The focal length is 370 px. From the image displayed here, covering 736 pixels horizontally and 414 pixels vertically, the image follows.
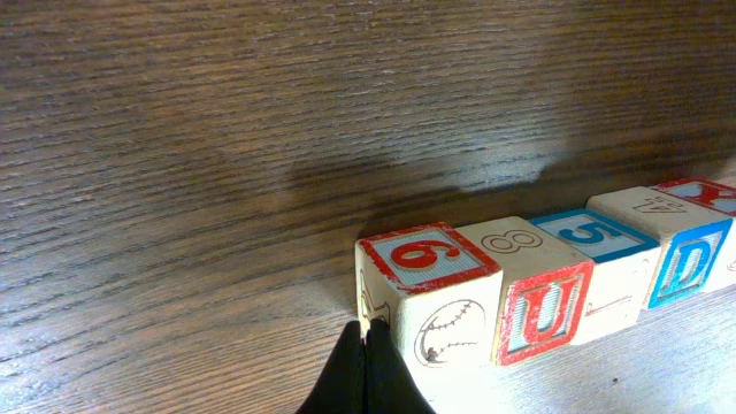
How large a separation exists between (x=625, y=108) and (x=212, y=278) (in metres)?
0.14

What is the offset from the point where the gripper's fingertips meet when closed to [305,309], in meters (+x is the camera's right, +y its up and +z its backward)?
(-0.018, 0.004, -0.014)

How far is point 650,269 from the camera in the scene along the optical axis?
11.0cm

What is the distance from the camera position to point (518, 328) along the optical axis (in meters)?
0.10

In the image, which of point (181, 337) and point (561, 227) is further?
point (561, 227)

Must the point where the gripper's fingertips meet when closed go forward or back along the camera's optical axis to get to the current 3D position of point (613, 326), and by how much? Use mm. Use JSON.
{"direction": "forward", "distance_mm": 20}

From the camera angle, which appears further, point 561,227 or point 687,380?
point 687,380

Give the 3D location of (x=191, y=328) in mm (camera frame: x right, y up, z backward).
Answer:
(-47, -32, -98)

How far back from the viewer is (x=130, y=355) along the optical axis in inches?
3.76

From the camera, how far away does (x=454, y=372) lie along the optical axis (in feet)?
0.31

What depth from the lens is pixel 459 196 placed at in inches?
4.42

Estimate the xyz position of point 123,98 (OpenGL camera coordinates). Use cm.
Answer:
(-4.9, 2.2, -7.4)

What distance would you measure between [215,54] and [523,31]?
78mm

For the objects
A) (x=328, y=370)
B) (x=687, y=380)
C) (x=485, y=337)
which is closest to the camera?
(x=328, y=370)

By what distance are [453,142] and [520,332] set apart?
0.178 ft

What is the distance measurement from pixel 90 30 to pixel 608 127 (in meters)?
0.14

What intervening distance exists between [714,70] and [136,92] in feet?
0.59

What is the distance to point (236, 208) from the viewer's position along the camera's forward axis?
0.297 ft

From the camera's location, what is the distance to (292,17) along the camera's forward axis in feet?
0.26

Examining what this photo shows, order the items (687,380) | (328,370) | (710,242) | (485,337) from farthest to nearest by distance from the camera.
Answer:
1. (687,380)
2. (710,242)
3. (485,337)
4. (328,370)

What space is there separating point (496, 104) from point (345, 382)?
8.2cm

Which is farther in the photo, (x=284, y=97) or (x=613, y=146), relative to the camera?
(x=613, y=146)

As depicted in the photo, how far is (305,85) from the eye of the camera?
0.279 ft

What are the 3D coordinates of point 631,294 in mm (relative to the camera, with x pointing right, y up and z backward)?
(79, -26, -111)

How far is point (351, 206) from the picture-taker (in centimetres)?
10.1

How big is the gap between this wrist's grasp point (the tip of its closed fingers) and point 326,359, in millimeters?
30

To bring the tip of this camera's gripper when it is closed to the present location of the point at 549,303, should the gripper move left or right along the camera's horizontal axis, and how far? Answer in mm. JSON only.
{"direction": "right", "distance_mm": 48}
